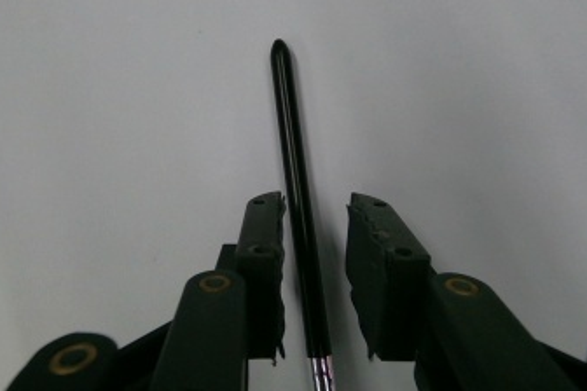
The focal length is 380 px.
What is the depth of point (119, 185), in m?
0.13
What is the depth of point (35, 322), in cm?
12.3
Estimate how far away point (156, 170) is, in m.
0.13
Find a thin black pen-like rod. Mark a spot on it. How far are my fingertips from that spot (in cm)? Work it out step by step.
Where the fingertips would meet: at (307, 217), depth ~ 11.2 cm
Thin black pen-like rod: at (292, 145), depth ~ 12.5 cm
Ahead = object depth - fingertip depth = 12.5 - 11.2 = 1.3 cm
Right of the fingertips ~ -0.4 cm
Down from the fingertips ~ -2.3 cm
Total distance = sqrt(ahead**2 + right**2 + down**2) = sqrt(1.3**2 + (-0.4)**2 + (-2.3)**2) = 2.7 cm
